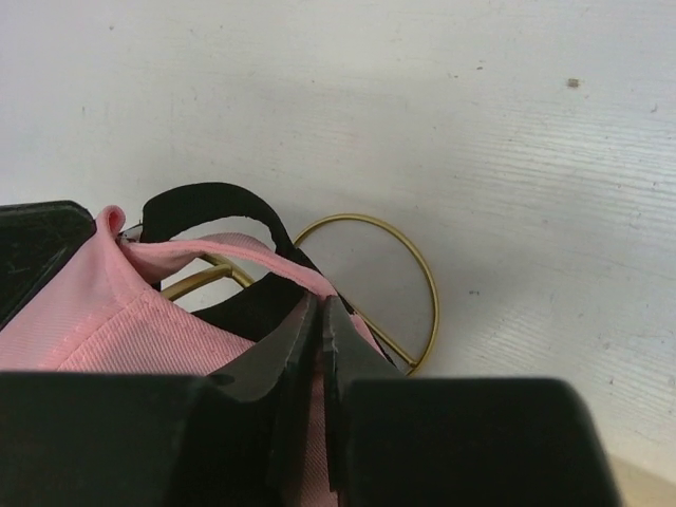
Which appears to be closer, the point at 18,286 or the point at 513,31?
the point at 18,286

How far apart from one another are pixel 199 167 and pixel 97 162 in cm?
16.7

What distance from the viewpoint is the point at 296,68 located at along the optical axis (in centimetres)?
33.0

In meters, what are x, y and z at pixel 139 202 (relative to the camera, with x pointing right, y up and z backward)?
(-0.216, 0.063, -0.449)

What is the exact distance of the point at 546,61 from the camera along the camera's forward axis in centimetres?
24.5

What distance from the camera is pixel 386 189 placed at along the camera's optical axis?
30.6cm

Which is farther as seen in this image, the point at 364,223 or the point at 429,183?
the point at 364,223

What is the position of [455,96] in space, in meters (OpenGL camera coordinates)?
(0.078, 0.108, -0.273)

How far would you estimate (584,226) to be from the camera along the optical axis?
9.73 inches

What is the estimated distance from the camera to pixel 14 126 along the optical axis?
0.558 meters

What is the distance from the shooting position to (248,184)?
1.213 ft

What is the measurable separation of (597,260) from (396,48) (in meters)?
0.192

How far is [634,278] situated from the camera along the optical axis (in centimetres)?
23.8

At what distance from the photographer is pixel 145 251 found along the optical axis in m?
0.157

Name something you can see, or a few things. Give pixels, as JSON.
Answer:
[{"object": "black strap", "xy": [201, 201]}, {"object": "gold wire stand", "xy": [364, 217]}]

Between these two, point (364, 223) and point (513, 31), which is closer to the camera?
point (513, 31)

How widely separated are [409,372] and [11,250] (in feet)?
0.836

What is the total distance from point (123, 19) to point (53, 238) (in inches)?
14.60
